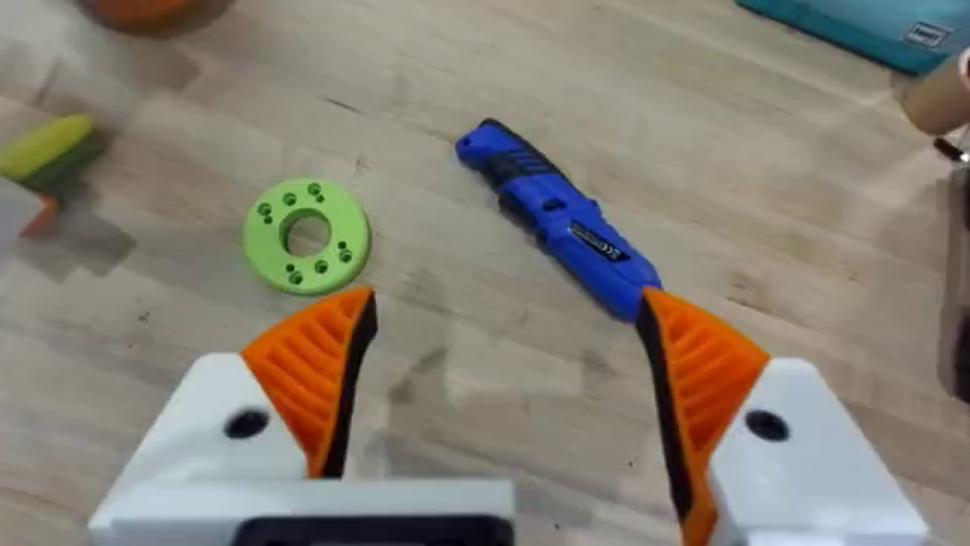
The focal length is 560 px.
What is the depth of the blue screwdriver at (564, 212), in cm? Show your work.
True size ≈ 4.8 cm
Opposite edges: (538, 240), (582, 194)
Size in pixels = √((582 − 538)² + (240 − 194)²) = 64 px
Distance from the camera = focal length × true size ÷ size in pixels = 560 × 4.8 ÷ 64 = 42.0 cm
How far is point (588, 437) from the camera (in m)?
0.421
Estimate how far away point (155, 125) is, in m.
0.433
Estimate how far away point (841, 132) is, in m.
0.504
